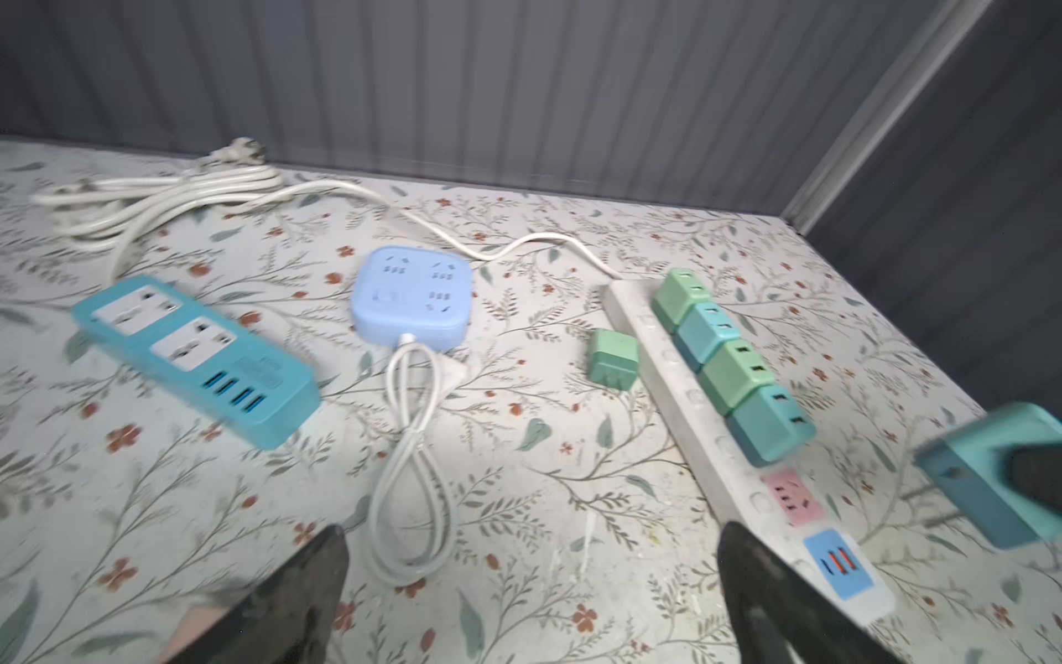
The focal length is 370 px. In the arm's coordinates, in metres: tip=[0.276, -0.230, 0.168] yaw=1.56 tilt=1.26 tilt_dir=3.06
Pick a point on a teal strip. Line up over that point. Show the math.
Teal strip: pixel (195, 357)
Where the gripper would land: (466, 648)
Error right in the image ≈ -0.193 m
Error up in the image ≈ 0.131 m
Image right, in the arm's axes = (cos(yaw), sin(yaw)) = (cos(1.56), sin(1.56)) = (0.011, 1.000)
Image up, in the arm's axes = (-sin(yaw), cos(yaw)) = (-1.000, 0.011)
Move = error right · image right + error up · image up = -0.193 · (0.011, 1.000) + 0.131 · (-1.000, 0.011) = (-0.133, -0.192) m
Goal = tip + move = (0.276, -0.230) + (-0.133, -0.192) = (0.143, -0.422) m
Distance to move = √((-0.133)² + (-0.192)²) = 0.234 m
Lined up before the move (within 0.02 m)? 0.234 ≥ 0.02, so no
